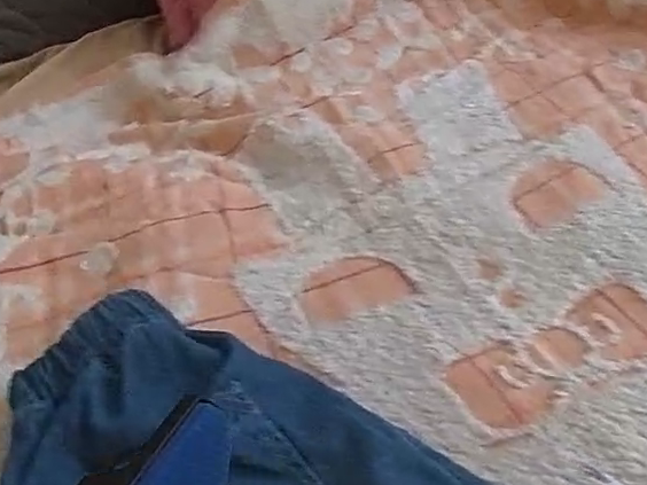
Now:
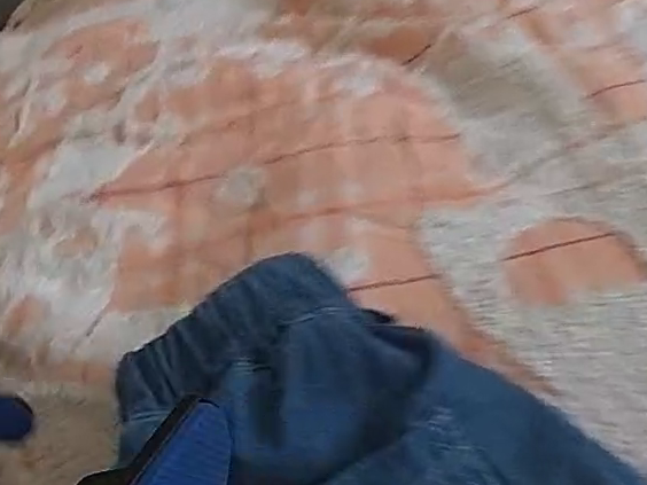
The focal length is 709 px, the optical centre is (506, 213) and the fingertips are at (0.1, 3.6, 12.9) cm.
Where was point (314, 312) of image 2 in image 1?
[144, 322]
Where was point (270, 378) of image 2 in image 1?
[114, 371]
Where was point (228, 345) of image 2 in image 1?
[85, 352]
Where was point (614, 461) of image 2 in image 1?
[375, 419]
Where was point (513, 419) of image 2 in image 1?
[294, 390]
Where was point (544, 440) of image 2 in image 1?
[317, 404]
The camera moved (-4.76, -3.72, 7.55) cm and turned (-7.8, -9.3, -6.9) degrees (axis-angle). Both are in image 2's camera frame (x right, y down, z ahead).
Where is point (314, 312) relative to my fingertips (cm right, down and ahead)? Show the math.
Same point in image 1: (144, 322)
Lens distortion: significant, but it mostly cancels in the depth
Corrected for the turn = (144, 322) rotated by (7.8, 9.3, 6.9) degrees = (277, 186)
Shift in y = 186 - 312 = -126 px
Pixels from centre = 186 - 213 = -27 px
Depth = (focal length * move down - pixels from centre * move ahead) / shift = (709 * (-3.72) - (-27) * 7.55) / (-126) = (-2637.48 - (-203.85)) / (-126) = -2433.63 / (-126) = 19.3 cm
Right of the camera: about -5.4 cm
Down from the camera: about 2.8 cm
From the fingertips = (right, down, depth) - fingertips = (-5.4, 2.8, 19.3) - (0.1, 3.6, 12.9) = (-5.5, -0.8, 6.4) cm
If I closed now, would that point be between the fingertips? no
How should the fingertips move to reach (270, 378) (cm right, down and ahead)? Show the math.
Same point in image 1: (114, 371)
Lens distortion: significant, but it mostly cancels in the depth
Corrected for the turn = (114, 371) rotated by (7.8, 9.3, 6.9) degrees = (249, 227)
Shift in y = 227 - 378 = -151 px
Pixels from centre = 227 - 213 = 14 px
Depth = (focal length * move down - pixels from centre * move ahead) / shift = (709 * (-3.72) - 14 * 7.55) / (-151) = (-2637.48 - 105.7) / (-151) = -2743.18 / (-151) = 18.2 cm
Right of the camera: about -6.5 cm
Down from the camera: about 4.5 cm
From the fingertips = (right, down, depth) - fingertips = (-6.5, 4.5, 18.2) - (0.1, 3.6, 12.9) = (-6.6, 0.9, 5.3) cm
If I closed now, would that point be between the fingertips? no
